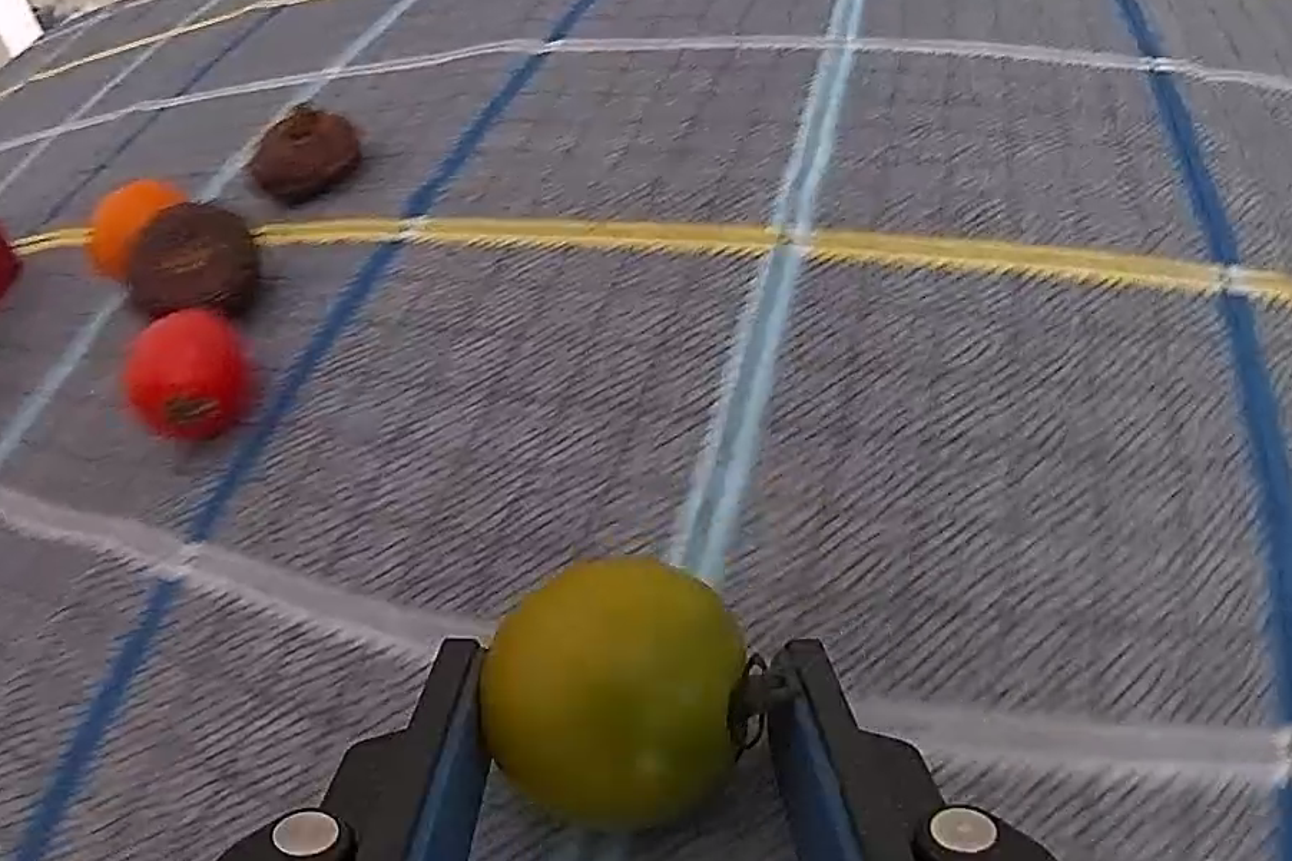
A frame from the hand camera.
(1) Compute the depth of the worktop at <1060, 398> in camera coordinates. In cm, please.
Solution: The z-distance from the camera to the worktop at <1060, 398> is 15.5 cm.
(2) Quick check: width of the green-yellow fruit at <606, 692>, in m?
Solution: The span of the green-yellow fruit at <606, 692> from edge to edge is 0.030 m.
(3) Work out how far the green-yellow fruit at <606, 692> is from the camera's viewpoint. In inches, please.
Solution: The green-yellow fruit at <606, 692> sits 3.9 in from the camera.
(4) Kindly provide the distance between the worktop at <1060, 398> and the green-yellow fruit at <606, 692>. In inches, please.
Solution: The distance of the worktop at <1060, 398> from the green-yellow fruit at <606, 692> is about 4.3 in.
